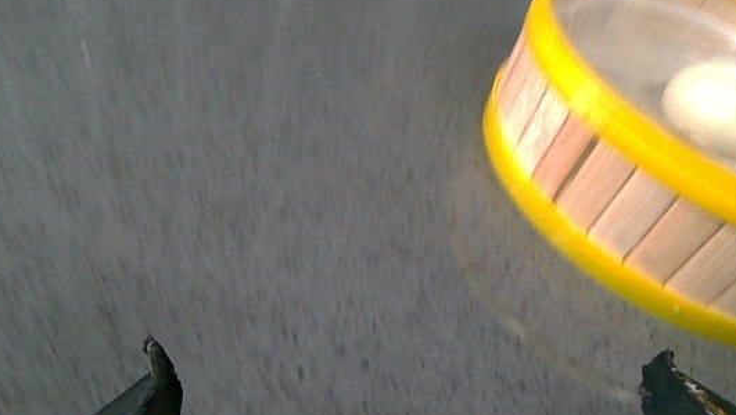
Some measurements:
(1) Left or right: where is the yellow-rimmed steamer basket at pixel (688, 229) relative to the jaws? Return JSON.
Solution: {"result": "right"}
(2) How much farther forward along the approach axis is the yellow-rimmed steamer basket at pixel (688, 229) than the fingertips? Report lengths in inches. Return JSON.
Solution: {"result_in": 3.9}
